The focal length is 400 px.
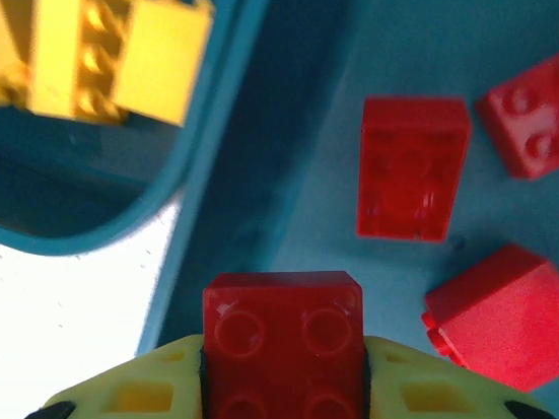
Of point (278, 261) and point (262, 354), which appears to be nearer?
point (262, 354)

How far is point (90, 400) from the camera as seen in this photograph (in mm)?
62

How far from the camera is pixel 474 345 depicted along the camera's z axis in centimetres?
12.2

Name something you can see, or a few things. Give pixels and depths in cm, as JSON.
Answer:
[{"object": "red lego", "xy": [281, 354], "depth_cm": 7.4}, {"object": "teal bin", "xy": [402, 35], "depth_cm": 14.4}]

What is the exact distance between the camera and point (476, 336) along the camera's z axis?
0.122 meters

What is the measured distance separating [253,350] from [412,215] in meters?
0.087

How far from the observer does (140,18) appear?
0.138 m

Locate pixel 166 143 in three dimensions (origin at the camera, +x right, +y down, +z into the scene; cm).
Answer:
(-4.9, -2.9, 17.2)

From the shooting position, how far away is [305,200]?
0.524 ft

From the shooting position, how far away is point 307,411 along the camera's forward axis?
7.2 centimetres

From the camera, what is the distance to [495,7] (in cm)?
13.6

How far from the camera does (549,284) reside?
0.384 ft

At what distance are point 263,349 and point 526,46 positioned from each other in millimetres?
135

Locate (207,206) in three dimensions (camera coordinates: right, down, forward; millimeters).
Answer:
(-20, -1, 109)

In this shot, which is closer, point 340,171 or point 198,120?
point 198,120

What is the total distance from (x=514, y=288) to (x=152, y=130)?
0.149 meters

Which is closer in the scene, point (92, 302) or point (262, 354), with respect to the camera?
point (262, 354)

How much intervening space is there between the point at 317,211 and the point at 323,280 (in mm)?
80
